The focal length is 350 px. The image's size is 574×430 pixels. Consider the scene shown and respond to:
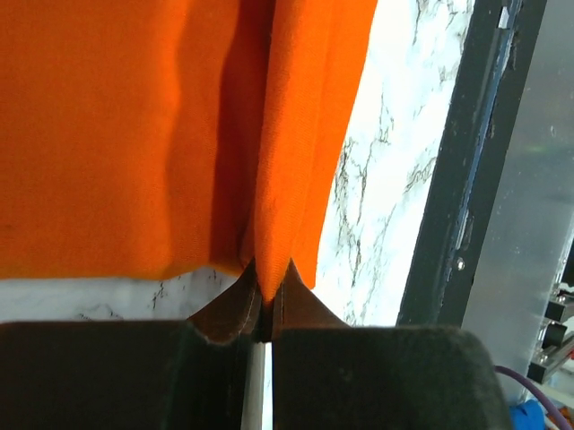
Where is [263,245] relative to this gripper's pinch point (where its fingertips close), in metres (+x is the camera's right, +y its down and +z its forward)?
(-0.002, -0.010, -0.032)

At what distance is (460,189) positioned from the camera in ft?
0.956

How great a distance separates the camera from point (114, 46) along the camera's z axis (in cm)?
10.3

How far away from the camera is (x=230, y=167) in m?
0.137

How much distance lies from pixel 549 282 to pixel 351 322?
547 mm

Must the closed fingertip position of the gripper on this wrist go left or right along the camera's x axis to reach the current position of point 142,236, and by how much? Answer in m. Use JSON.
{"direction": "left", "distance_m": 0.044}

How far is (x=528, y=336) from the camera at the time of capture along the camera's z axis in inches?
22.84

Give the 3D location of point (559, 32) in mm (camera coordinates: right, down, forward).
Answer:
(276, -191, 356)

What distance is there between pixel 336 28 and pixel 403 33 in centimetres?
6.6

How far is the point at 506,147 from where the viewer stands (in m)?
0.331

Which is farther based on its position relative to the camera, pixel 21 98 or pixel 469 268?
pixel 469 268

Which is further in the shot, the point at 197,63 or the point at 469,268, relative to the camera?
the point at 469,268

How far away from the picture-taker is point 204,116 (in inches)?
5.04

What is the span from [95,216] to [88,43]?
51 millimetres

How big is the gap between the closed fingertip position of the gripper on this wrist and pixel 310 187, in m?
0.040

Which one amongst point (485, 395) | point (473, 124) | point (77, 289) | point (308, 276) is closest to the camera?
point (485, 395)

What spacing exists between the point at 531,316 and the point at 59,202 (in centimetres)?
67.2

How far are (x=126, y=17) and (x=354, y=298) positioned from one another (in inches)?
7.36

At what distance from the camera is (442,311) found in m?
0.315

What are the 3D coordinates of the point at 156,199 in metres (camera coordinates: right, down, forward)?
(-0.046, -0.007, 0.122)

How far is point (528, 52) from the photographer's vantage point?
31.5 centimetres

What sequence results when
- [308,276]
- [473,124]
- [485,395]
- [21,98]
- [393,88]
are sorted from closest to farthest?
[485,395]
[21,98]
[308,276]
[393,88]
[473,124]

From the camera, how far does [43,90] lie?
0.095m

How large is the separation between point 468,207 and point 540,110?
0.171 meters

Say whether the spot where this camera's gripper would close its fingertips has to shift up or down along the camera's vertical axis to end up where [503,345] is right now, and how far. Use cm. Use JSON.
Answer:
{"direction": "down", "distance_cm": 15.9}

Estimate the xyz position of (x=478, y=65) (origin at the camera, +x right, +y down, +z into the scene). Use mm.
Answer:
(145, -118, 267)

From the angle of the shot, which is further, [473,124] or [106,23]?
[473,124]
